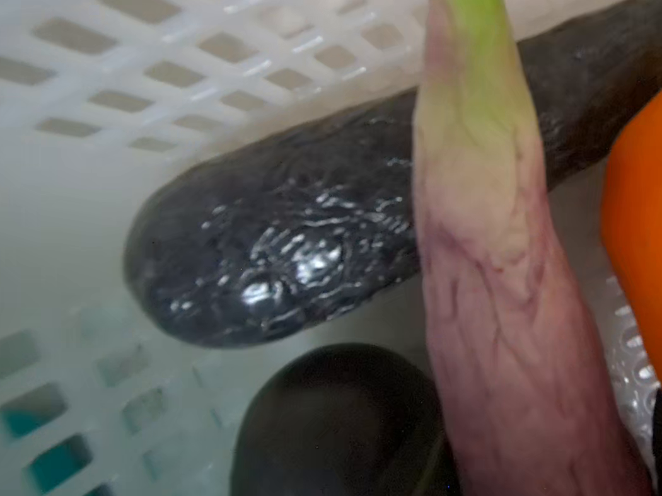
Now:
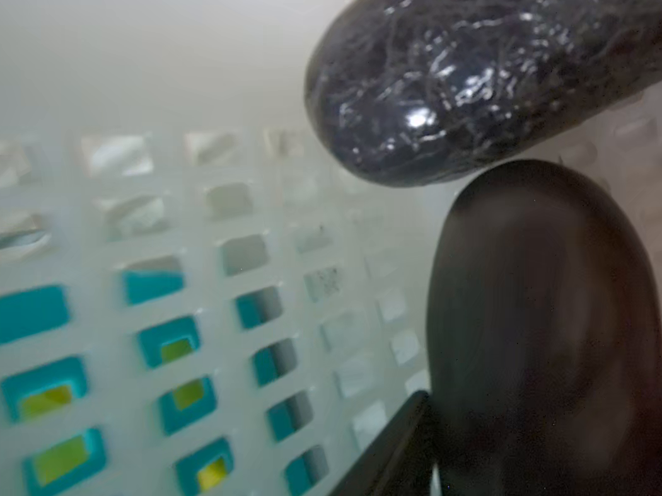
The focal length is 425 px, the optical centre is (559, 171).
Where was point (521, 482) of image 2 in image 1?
out of view
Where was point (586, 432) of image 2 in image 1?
moved
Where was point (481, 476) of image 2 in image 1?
moved
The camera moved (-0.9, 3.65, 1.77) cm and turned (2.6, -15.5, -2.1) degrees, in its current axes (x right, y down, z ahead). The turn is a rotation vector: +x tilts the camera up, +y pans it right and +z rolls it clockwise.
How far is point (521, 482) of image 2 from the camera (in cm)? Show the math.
Same point in image 1: out of view, so can't triangulate
Depth ≈ 6.9 cm
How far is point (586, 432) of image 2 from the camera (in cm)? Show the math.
Same point in image 1: it moved, so can't triangulate
Depth ≈ 6.9 cm
